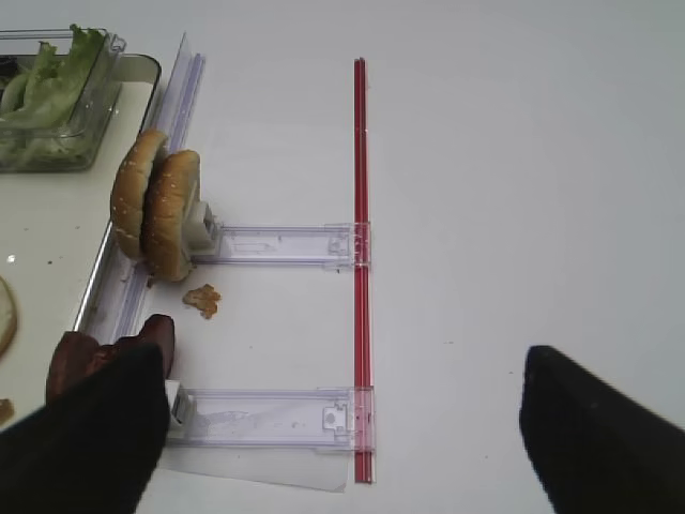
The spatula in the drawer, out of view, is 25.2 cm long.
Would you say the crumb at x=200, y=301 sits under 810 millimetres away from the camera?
yes

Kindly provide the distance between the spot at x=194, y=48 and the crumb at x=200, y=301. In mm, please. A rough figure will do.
approx. 276 millimetres

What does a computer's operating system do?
It manages the computer's hardware and lets other programs run on it.

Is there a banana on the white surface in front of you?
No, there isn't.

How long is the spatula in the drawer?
The spatula in the drawer is 25.2 cm long.

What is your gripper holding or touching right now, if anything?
My gripper doesn't appear to be holding or touching anything.

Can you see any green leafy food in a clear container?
Yes, at the top left.

